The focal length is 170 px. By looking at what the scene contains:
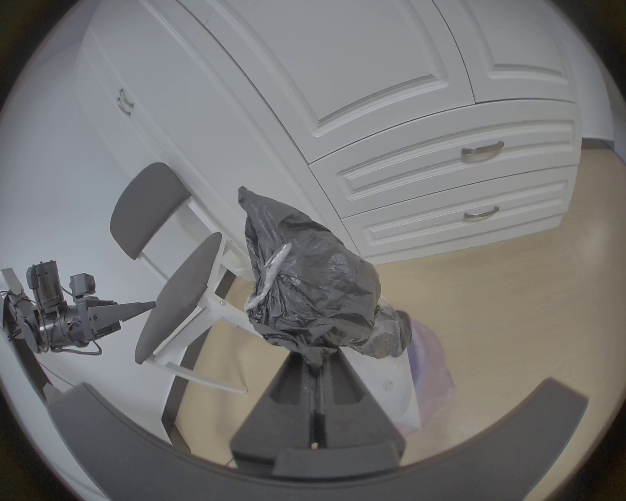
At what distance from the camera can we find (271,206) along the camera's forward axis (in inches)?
3.35

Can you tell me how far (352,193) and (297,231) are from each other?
1.254ft

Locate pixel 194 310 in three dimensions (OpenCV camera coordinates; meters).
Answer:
(-0.254, 0.126, 0.306)

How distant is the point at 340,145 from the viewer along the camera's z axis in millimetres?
334

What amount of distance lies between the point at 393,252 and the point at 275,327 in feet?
1.87

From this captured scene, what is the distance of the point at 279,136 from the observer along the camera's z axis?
0.35 m

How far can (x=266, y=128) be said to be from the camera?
335mm

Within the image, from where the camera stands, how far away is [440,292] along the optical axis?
43.2 cm

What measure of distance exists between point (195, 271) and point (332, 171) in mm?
416

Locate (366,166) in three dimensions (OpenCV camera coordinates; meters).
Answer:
(0.124, -0.196, 0.356)

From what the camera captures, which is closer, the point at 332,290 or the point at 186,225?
the point at 332,290

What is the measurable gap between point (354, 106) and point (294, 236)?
13.56 inches

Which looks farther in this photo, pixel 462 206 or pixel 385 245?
pixel 385 245

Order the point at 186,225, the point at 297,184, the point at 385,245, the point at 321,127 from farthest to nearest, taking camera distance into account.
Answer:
the point at 186,225 > the point at 385,245 > the point at 297,184 > the point at 321,127

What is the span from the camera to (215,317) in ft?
1.10

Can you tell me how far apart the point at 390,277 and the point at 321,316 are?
0.57 metres

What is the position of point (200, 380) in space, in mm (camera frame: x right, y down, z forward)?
(-379, 436, 415)

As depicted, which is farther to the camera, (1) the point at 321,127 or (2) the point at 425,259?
(2) the point at 425,259

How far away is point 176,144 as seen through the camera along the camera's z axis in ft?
1.28

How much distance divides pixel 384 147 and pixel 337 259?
0.35 m

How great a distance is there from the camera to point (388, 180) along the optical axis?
36.8cm

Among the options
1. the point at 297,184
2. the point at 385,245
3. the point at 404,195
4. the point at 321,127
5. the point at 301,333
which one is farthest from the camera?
the point at 385,245

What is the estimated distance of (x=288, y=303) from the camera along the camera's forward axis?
0.224 ft
